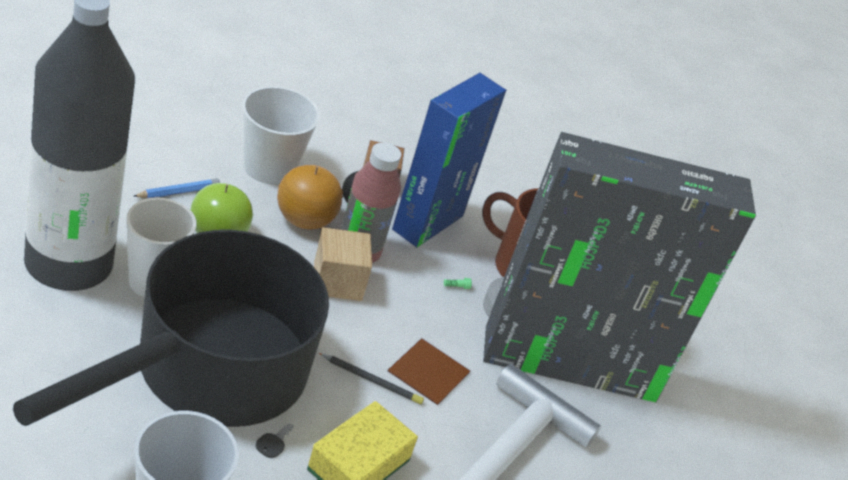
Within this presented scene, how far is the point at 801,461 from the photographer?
1390mm

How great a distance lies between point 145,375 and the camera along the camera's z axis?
125.6 centimetres

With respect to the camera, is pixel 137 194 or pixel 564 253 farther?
pixel 137 194

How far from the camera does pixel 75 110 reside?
3.857 feet

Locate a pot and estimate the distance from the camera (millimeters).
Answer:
[217,315], 1340 millimeters

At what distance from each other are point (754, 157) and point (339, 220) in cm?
61.6

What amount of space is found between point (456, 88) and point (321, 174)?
0.173 metres

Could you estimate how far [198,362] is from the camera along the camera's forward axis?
1.188 m

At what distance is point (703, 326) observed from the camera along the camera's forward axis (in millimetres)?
1511

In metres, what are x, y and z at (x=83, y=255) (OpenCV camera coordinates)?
(-0.328, 0.015, 1.295)

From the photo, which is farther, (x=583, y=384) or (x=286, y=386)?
(x=583, y=384)

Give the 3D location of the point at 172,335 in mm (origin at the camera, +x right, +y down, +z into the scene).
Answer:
(-222, 84, 1184)

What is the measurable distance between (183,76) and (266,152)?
215mm

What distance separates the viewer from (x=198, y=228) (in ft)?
4.568

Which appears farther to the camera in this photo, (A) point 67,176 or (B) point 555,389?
(B) point 555,389

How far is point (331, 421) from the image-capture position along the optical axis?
127.9cm

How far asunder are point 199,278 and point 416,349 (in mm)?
231

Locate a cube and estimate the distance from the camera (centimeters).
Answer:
(344, 262), 137.1 centimeters

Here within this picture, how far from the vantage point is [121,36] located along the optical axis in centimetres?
165.2
